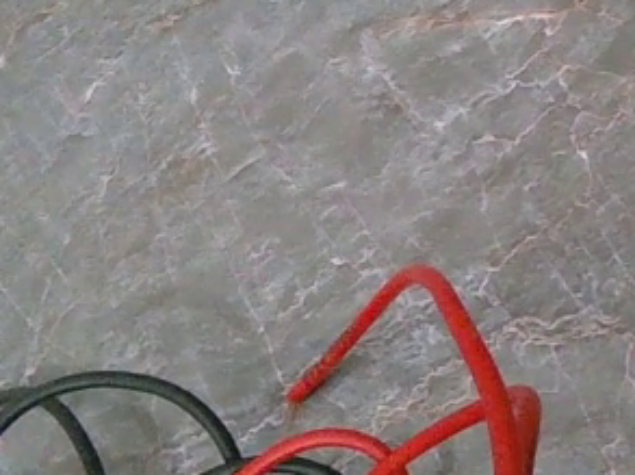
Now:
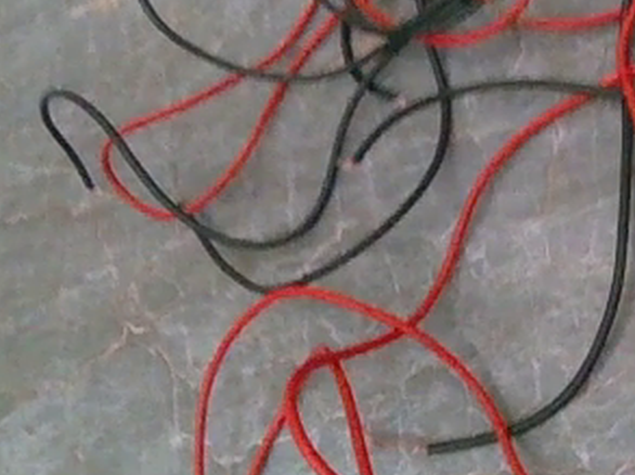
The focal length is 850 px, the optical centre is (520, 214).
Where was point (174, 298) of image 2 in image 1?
out of view
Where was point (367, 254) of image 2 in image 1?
out of view
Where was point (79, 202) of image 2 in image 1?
out of view
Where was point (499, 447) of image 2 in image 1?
out of view
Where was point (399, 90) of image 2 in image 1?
out of view
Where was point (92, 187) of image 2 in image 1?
out of view
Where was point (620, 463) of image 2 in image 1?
out of view
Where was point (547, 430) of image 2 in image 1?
out of view
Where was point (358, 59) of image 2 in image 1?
out of view
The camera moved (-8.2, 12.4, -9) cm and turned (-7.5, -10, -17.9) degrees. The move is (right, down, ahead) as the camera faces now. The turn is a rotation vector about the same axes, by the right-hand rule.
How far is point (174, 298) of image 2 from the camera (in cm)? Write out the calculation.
Same point in image 1: out of view, so can't triangulate
Depth: about 32.6 cm
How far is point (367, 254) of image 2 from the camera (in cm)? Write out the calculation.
Same point in image 1: out of view, so can't triangulate
Depth: about 29.2 cm
